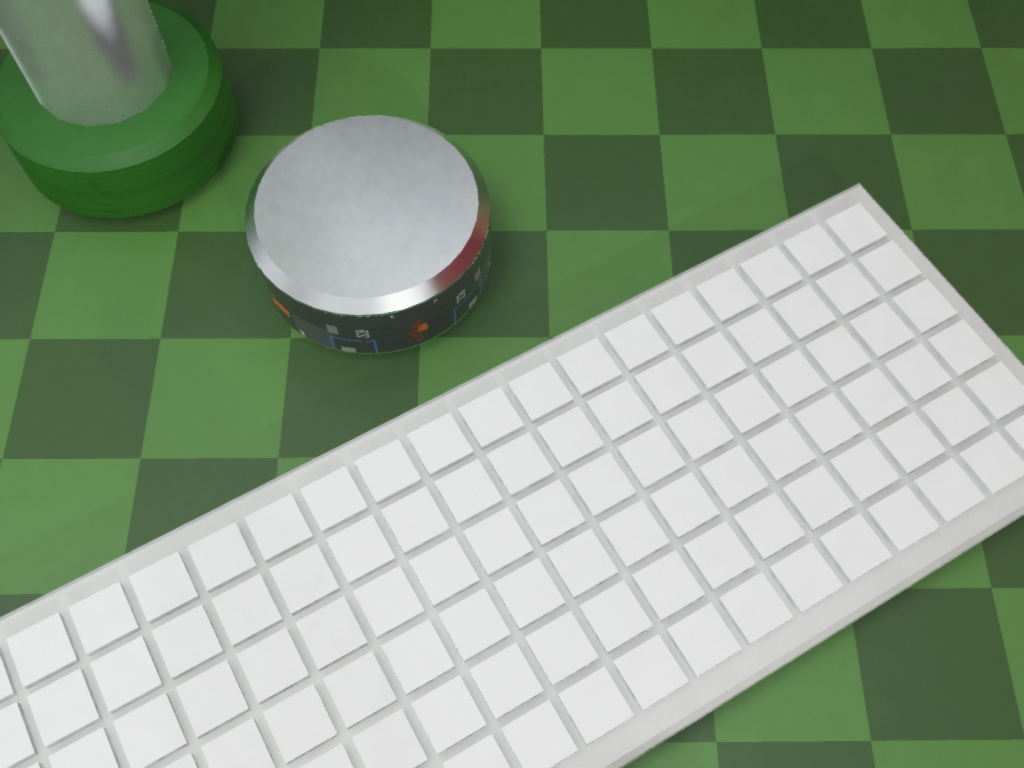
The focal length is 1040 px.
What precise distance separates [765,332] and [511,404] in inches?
3.58

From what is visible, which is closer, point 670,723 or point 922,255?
point 670,723

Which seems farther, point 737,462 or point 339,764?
point 737,462

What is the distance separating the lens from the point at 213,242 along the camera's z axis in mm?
393

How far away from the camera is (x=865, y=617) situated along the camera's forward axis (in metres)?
0.330

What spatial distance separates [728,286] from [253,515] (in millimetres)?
178

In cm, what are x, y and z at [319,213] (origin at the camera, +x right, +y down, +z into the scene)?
(-6.6, -5.8, 35.6)

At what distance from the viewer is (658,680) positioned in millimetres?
304

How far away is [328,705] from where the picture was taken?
11.92 inches

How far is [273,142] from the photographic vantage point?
0.415 meters

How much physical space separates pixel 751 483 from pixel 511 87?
7.76 inches

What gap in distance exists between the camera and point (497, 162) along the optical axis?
16.18 inches

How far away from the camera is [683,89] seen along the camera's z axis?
429 millimetres

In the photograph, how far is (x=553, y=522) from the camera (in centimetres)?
32.6

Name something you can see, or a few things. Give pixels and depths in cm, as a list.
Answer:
- can (371, 233): 35.3 cm

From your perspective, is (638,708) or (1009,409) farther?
(1009,409)

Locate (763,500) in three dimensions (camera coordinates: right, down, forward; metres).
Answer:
(0.079, 0.037, 0.329)

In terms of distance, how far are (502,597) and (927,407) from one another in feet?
0.506
